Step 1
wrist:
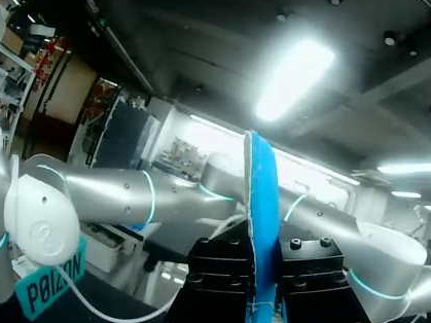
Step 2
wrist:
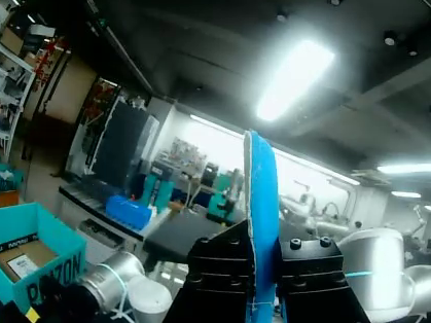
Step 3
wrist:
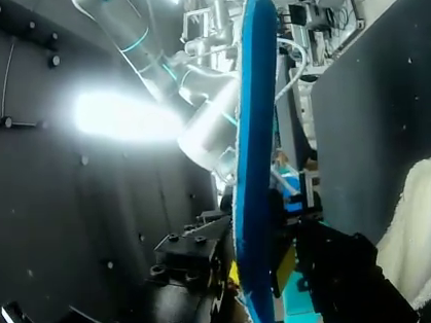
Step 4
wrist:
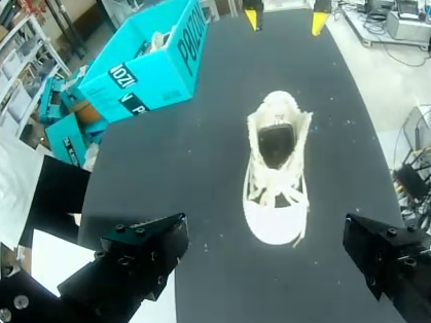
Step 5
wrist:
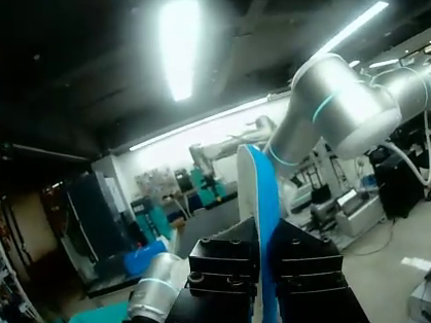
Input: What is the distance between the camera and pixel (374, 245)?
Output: Roughly 4.5 feet.
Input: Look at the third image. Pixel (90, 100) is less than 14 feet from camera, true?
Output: yep
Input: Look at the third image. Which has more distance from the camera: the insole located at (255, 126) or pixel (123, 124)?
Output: My answer is pixel (123, 124).
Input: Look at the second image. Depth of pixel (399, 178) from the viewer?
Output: About 14.8 feet.
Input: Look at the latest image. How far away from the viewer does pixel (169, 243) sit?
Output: Pixel (169, 243) sits about 5.7 feet away.
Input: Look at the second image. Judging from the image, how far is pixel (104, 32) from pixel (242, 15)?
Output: Estimated: 8.2 feet.
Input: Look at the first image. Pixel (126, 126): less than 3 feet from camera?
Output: nope
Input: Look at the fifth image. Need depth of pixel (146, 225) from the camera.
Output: It's roughly 6.2 feet from the lens.
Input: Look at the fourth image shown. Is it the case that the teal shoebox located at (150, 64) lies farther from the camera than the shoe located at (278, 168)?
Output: yep
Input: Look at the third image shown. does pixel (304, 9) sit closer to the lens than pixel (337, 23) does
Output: nope
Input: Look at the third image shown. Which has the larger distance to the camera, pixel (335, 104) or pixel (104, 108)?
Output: Looks like pixel (104, 108).
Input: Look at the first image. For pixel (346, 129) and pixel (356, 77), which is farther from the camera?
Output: Pixel (346, 129), it's more distant.
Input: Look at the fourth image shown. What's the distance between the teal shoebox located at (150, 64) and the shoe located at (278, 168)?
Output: 1.1 feet or so.
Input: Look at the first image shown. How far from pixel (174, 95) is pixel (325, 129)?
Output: My estimate is 14.9 feet.
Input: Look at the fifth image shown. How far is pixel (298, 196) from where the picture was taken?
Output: I'd estimate 10.0 feet.
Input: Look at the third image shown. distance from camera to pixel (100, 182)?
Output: It's about 9.2 feet away.
